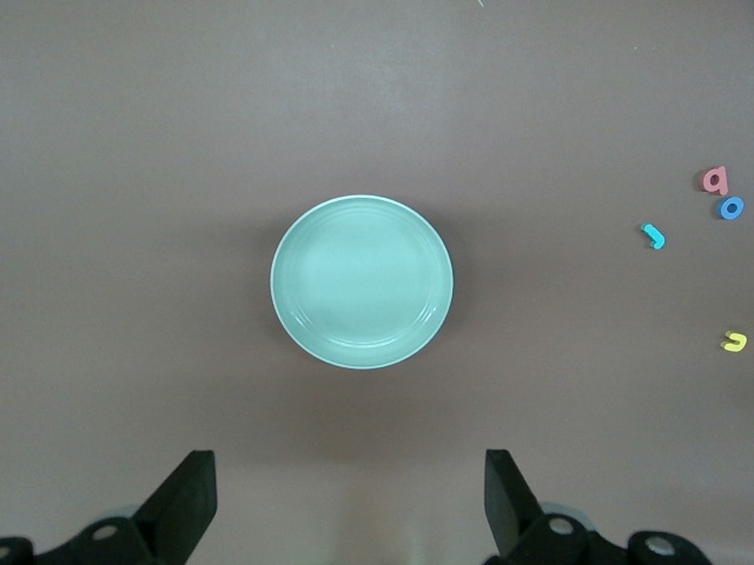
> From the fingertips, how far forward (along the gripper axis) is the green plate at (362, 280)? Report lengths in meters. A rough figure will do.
0.35 m.
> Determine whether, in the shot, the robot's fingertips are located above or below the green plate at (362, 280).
Below.
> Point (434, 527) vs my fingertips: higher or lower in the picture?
Lower.
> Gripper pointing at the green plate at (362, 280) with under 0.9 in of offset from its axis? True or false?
False.
